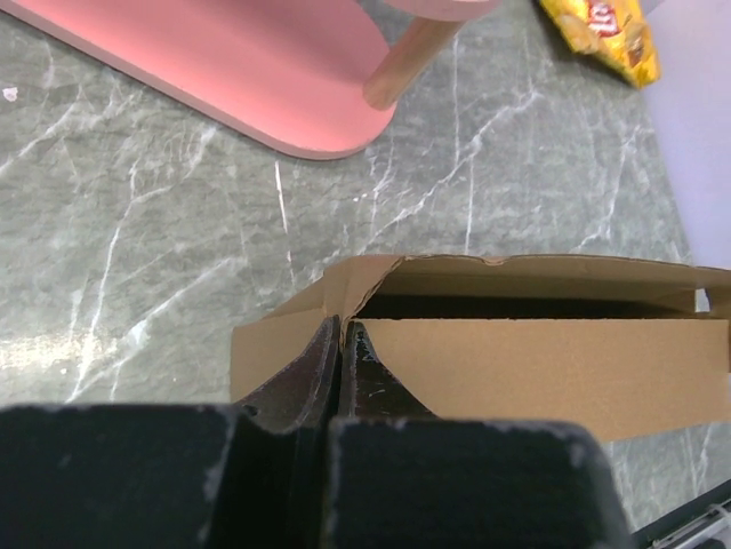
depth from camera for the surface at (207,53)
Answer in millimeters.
338
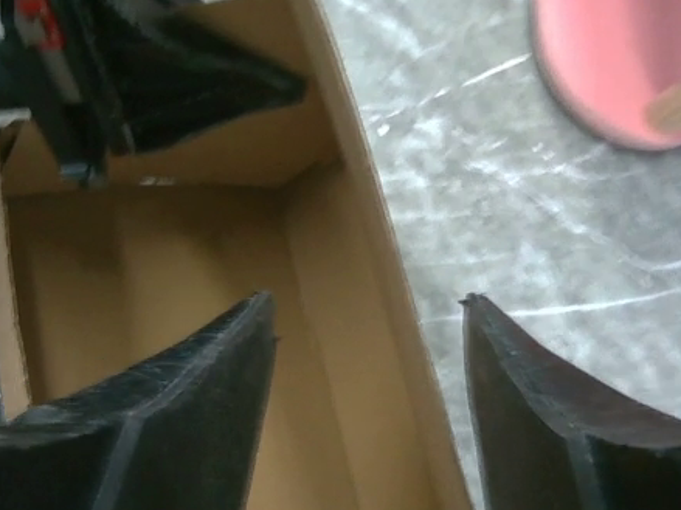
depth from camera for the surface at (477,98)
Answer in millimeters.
456
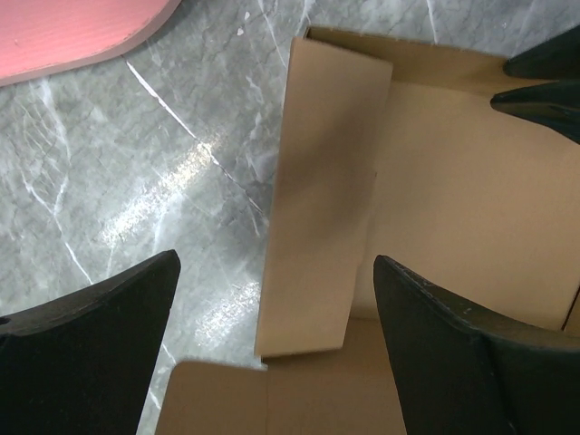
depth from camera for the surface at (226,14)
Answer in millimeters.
226
